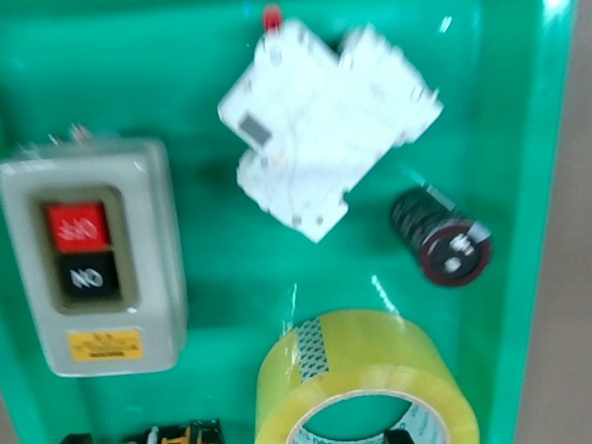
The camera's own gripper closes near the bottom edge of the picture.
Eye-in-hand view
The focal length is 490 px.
offset fingertips→the green tray located at [3, 48], gripper frame, all three axes
Options: right: 10.4 cm, down: 14.6 cm and forward: 5.4 cm | left: 10.4 cm, down: 14.6 cm and forward: 5.4 cm | right: 10.4 cm, up: 14.6 cm and forward: 5.4 cm | left: 10.4 cm, up: 14.6 cm and forward: 5.4 cm
=> left: 10.4 cm, up: 14.6 cm and forward: 5.4 cm
wrist view, how much up or down to line the jaws with the tape located at [352, 357]?
=> up: 0.9 cm
How far away from the fingertips is the black capacitor located at [451, 244]?
Options: 2.6 cm | 4.2 cm | 11.0 cm | 6.8 cm
=> 11.0 cm
